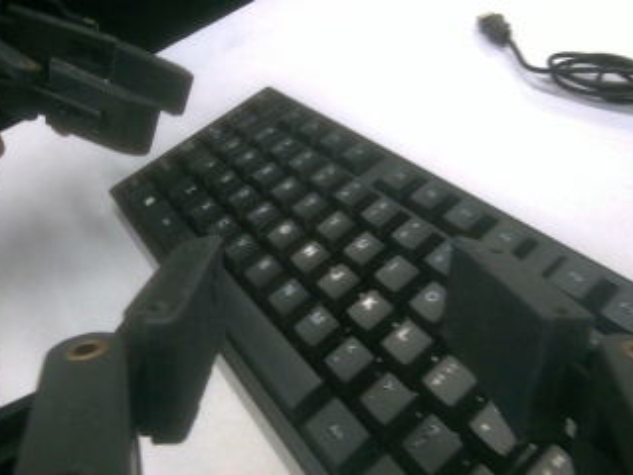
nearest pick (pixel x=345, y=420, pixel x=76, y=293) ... pixel x=345, y=420
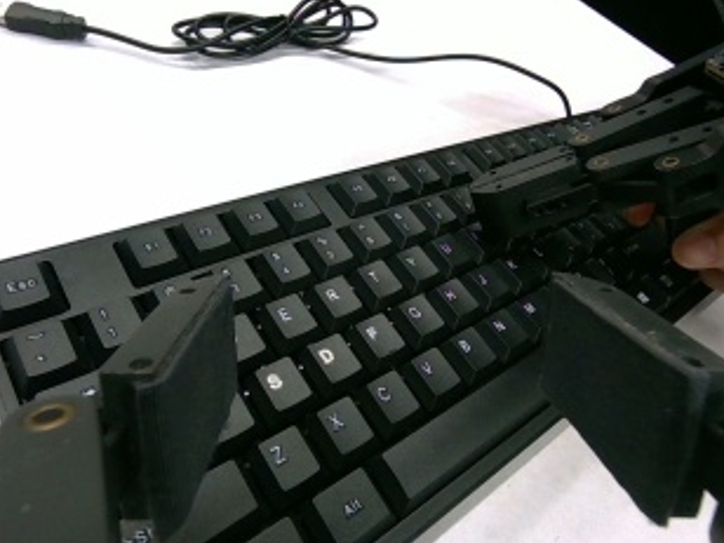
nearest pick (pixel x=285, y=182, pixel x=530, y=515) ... pixel x=530, y=515
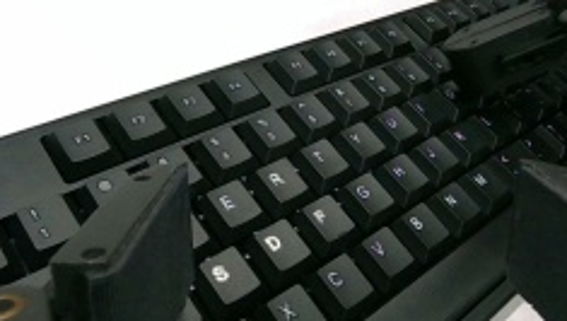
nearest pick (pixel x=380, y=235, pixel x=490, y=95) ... pixel x=380, y=235
